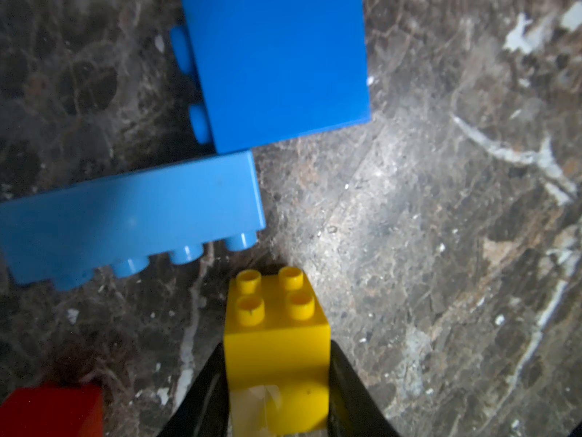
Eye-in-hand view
(1) Please determine whether the point at (387, 24) is closer to the camera than the point at (499, 188). Yes or no?
Solution: Yes
(2) How much distance separates the camera from the point at (172, 110)?
Solution: 0.080m
(3) How distant is the point at (172, 110) from the point at (479, 203)?
Solution: 0.127m
(4) Please tell me the depth of the point at (479, 203) as seen from the camera.
Solution: 0.111m
(5) How far off is the point at (541, 150) from whoever took this picture?
Solution: 0.109m
(6) What's the camera's distance to the point at (300, 155)?
Solution: 0.092m
(7) what depth is the point at (431, 124) at
Solution: 0.098m
(8) In the actual world, the point at (541, 150) is how far from the point at (300, 155)?
Solution: 0.102m
